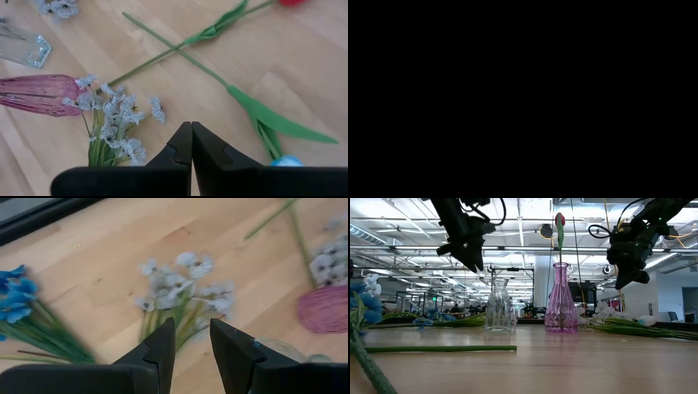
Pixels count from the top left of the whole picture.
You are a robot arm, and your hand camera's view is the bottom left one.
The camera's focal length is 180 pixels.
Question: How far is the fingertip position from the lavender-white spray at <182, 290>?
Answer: It's 17 cm.

